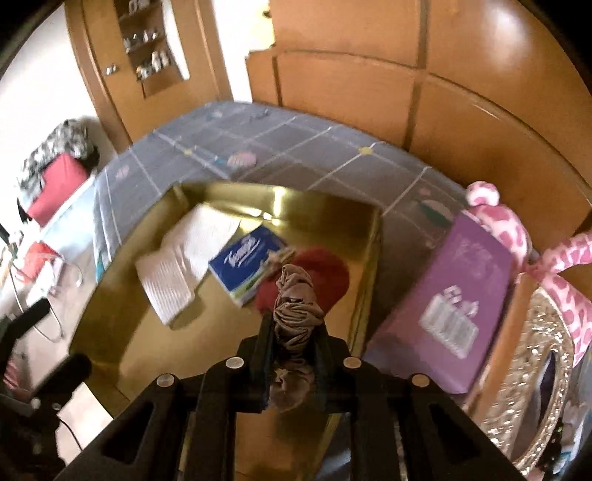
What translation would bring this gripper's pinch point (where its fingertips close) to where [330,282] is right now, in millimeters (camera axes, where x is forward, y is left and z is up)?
(71, -35, 15)

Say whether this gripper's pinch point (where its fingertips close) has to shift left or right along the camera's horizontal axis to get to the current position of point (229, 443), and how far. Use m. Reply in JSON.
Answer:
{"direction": "left", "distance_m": 0.017}

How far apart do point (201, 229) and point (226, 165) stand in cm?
16.5

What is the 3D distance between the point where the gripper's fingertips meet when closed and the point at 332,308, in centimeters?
8.8

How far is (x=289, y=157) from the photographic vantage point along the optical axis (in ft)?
1.188

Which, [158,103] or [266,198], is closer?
[266,198]

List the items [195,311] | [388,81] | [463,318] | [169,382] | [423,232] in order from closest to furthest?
[169,382] < [463,318] < [195,311] < [423,232] < [388,81]

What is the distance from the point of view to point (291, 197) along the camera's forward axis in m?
0.245

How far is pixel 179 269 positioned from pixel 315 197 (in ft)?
0.571

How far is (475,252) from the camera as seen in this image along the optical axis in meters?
0.114

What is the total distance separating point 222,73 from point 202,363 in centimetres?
198.1

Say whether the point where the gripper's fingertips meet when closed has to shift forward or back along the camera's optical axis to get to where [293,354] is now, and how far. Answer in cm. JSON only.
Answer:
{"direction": "back", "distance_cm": 3.1}

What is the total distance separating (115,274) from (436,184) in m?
0.473

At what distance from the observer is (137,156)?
1.624ft

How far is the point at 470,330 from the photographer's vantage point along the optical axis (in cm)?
9.0

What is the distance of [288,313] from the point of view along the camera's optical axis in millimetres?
100

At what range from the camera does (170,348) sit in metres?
0.203

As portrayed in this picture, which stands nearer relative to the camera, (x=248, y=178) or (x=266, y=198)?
(x=266, y=198)

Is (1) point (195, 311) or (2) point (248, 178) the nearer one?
(1) point (195, 311)

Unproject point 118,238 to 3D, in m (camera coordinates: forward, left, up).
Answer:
(0.307, 0.294, 0.033)

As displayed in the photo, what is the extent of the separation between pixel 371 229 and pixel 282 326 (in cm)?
17.0

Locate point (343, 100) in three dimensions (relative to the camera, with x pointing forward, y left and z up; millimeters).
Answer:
(400, -115, 342)

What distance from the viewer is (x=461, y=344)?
0.287 feet

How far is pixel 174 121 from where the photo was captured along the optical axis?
606mm

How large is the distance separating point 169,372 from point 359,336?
0.614 feet

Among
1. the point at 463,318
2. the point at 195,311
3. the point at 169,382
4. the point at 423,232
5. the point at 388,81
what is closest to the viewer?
the point at 169,382

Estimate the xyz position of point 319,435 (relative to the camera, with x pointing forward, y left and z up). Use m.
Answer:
(0.147, -0.024, -0.148)
